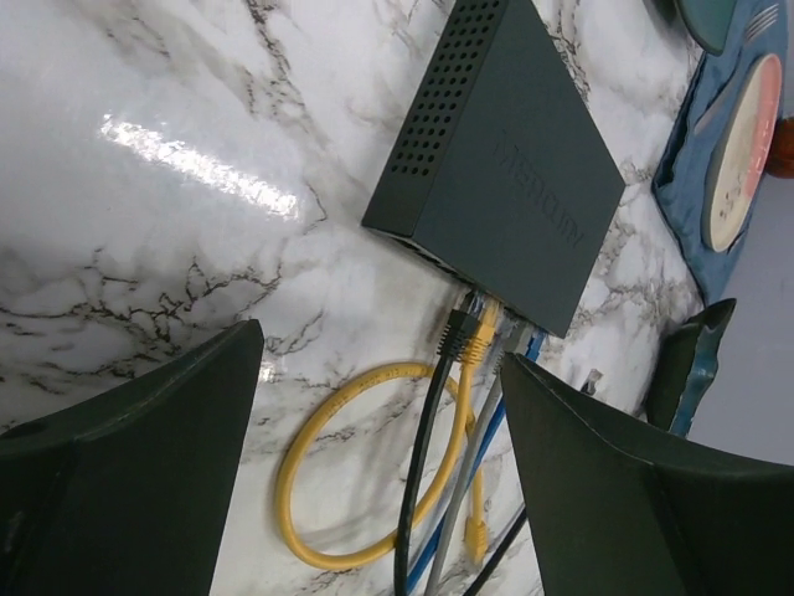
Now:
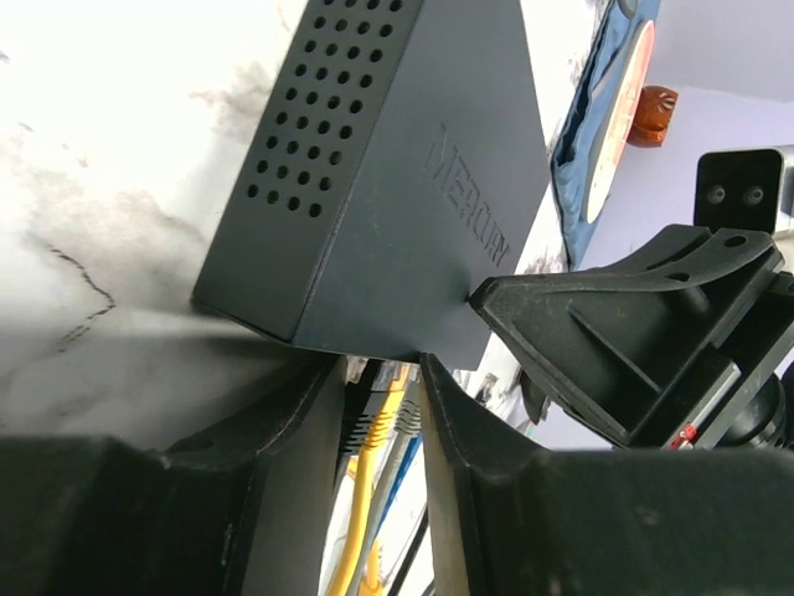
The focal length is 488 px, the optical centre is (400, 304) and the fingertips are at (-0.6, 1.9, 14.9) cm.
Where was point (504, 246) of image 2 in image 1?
[578, 233]
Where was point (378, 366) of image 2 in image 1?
[472, 298]
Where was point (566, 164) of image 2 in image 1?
[666, 185]
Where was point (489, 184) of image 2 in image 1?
[553, 179]
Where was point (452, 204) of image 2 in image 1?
[519, 185]
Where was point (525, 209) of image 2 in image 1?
[598, 208]
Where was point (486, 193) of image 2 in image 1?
[551, 185]
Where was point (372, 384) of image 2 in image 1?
[468, 309]
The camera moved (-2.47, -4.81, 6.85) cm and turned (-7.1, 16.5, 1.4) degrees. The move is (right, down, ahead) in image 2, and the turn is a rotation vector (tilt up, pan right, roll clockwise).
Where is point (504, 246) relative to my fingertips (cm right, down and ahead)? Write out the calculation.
Same point in image 1: (578, 233)
Lens distortion: small
Corrected for the turn = (578, 233) rotated by (7.1, -16.5, -1.4) degrees = (430, 173)
Disparity in x = 430 - 504 = -74 px
Pixels from centre = 430 - 400 = 30 px
Depth = (focal length · move right - pixels from centre · move ahead) / disparity = (488 · (-2.47) - 30 · 6.85) / (-74) = (-1205.36 - 205.5) / (-74) = -1410.86 / (-74) = 19.1 cm
Right of the camera = (x - centre x) · depth / focal length = (504 - 400) · 19.1 / 488 = 4.1 cm
Down from the camera = (y - centre y) · depth / focal length = (246 - 304) · 19.1 / 488 = -2.3 cm
From the fingertips = (right, down, depth) - fingertips = (4.1, -2.3, 19.1) - (-0.6, 1.9, 14.9) = (4.7, -4.2, 4.2) cm
Between the fingers? no
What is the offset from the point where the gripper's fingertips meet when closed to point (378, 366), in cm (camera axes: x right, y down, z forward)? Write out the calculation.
Same point in image 1: (472, 298)
Lens distortion: small
Corrected for the turn = (472, 298) rotated by (7.1, -16.5, -1.4) degrees = (329, 237)
Disparity in y = 237 - 366 = -129 px
Pixels from centre = 237 - 304 = -67 px
Depth = (focal length · move down - pixels from centre · move ahead) / disparity = (488 · (-4.81) - (-67) · 6.85) / (-129) = (-2347.28 - (-458.95)) / (-129) = -1888.33 / (-129) = 14.6 cm
Right of the camera = (x - centre x) · depth / focal length = (378 - 400) · 14.6 / 488 = -0.7 cm
Down from the camera = (y - centre y) · depth / focal length = (366 - 304) · 14.6 / 488 = 1.9 cm
From the fingertips = (right, down, depth) - fingertips = (-0.7, 1.9, 14.6) - (-0.6, 1.9, 14.9) = (-0.1, 0.0, -0.3) cm
Between the fingers? yes
